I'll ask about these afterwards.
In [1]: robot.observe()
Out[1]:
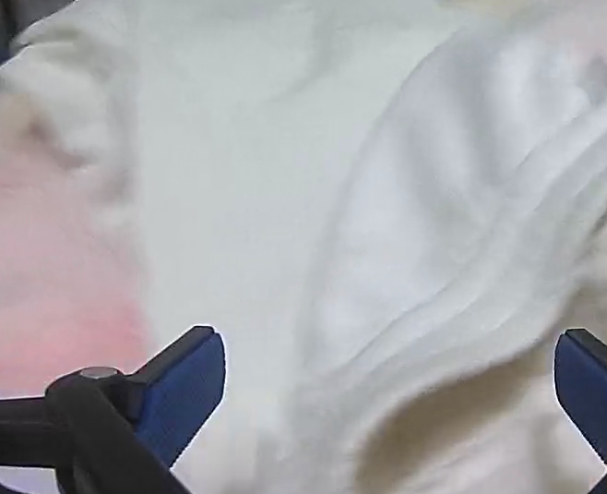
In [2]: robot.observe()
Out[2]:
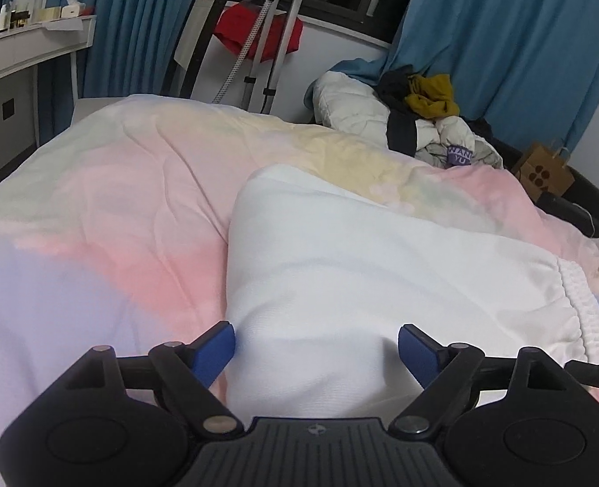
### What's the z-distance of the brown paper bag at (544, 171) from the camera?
Approx. 146.2 centimeters.

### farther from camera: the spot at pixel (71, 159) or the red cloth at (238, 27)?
The red cloth at (238, 27).

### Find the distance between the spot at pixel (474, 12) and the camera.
Approx. 122.4 centimeters.

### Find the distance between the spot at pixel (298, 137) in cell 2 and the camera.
Approx. 54.9 centimeters.

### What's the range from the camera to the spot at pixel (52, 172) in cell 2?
Approx. 30.9 centimeters.

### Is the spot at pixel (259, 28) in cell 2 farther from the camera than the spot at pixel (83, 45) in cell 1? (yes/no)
Yes.

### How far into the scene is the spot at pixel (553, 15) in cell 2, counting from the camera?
Approx. 110.5 centimeters.

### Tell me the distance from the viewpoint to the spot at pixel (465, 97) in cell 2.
Approx. 151.6 centimeters.

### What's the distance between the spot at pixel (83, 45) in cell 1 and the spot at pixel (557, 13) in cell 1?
Approx. 34.0 centimeters.

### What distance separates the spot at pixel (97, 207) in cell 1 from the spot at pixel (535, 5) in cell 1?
Approx. 35.0 centimeters.

